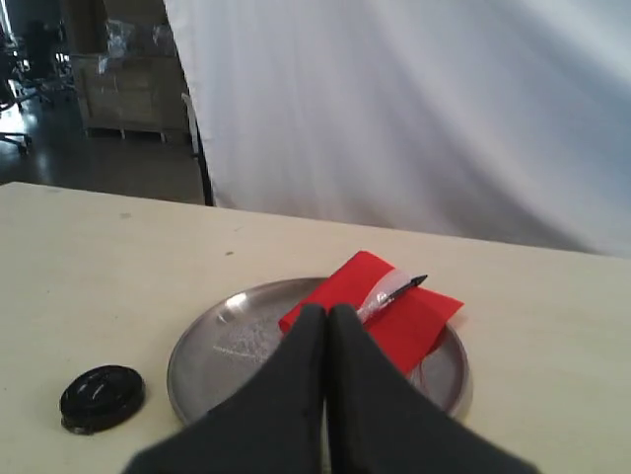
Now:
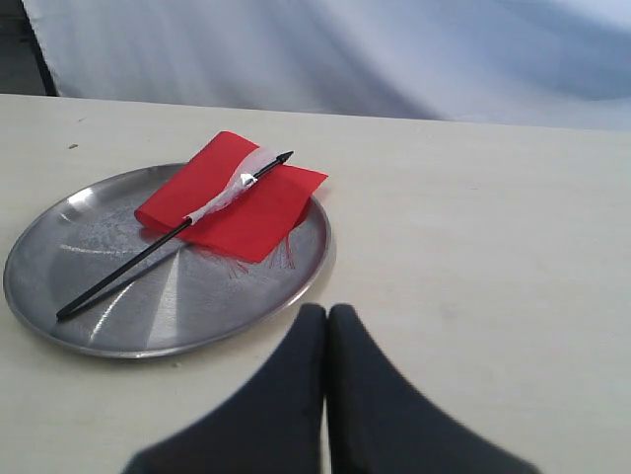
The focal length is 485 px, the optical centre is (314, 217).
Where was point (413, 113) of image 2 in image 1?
[551, 237]
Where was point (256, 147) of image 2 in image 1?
[392, 268]
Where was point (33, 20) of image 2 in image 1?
[204, 140]
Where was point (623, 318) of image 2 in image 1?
out of view
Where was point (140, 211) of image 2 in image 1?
[283, 321]
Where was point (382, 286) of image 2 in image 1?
[524, 434]
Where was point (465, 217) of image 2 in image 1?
[620, 366]
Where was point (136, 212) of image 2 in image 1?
[280, 321]
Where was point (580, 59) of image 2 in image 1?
out of view
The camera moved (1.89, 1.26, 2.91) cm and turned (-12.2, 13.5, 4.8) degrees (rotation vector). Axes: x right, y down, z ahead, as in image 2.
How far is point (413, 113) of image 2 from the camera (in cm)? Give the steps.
In image 1: (551, 237)
Lens distortion: small
Corrected for the turn = (551, 237) rotated by (12.2, -13.5, -4.8) degrees = (421, 121)
Disparity in x = 421 - 413 = 8 px, too small to triangulate
Estimated depth ≈ 109.4 cm
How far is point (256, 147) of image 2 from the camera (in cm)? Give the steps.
In image 1: (392, 268)
Lens distortion: small
Corrected for the turn = (392, 268) rotated by (12.2, -13.5, -4.8) degrees = (276, 162)
Disparity in x = 276 - 256 = 20 px
Pixels from centre = 276 - 314 = -38 px
Depth = (focal length * move right - pixels from centre * move ahead) / disparity = (485 * 1.89 - (-38) * 2.91) / 20 = (916.65 - (-110.58)) / 20 = 1027.23 / 20 = 51.4 cm
